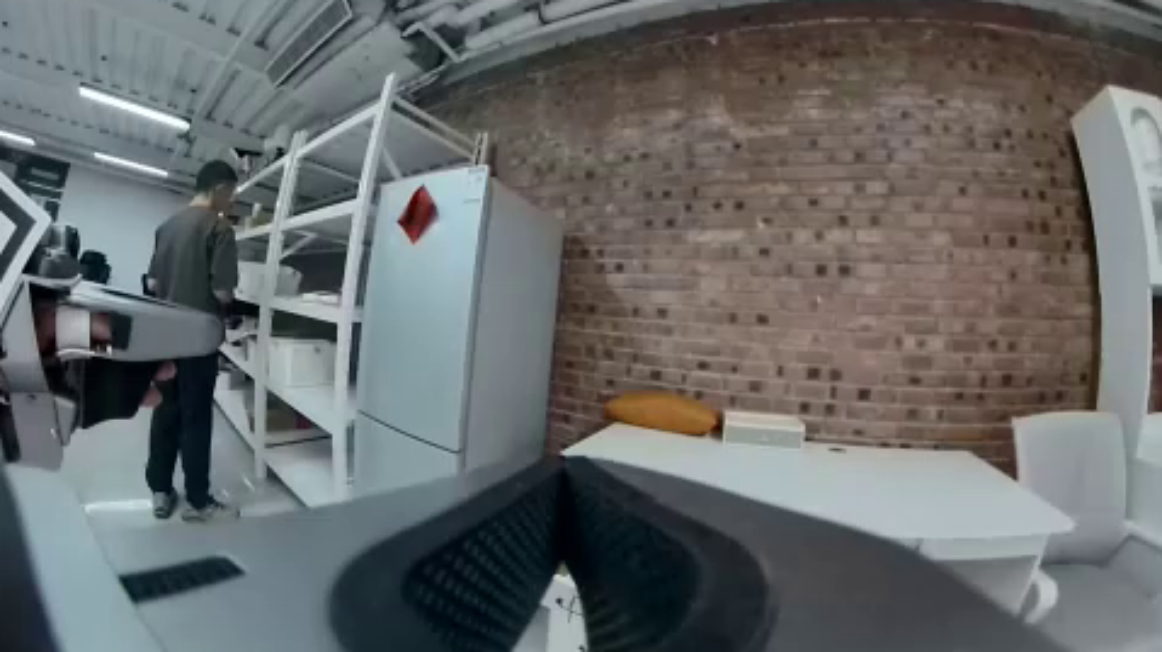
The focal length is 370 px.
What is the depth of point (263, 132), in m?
3.461
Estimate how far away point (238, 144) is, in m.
3.437
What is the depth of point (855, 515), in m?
0.580
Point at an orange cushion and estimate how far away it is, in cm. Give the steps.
Position in the image: (653, 410)
Edge pixels: (610, 401), (720, 420)
Size in pixels = sqrt((720 - 610)**2 + (420 - 401)**2) = 112 px
Physical size ~ 37.4 cm
Distance from the camera = focal length * physical size / size in pixels = 370 * 37.4 / 112 = 123.6 cm
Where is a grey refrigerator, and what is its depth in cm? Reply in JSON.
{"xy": [459, 289], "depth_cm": 104.6}
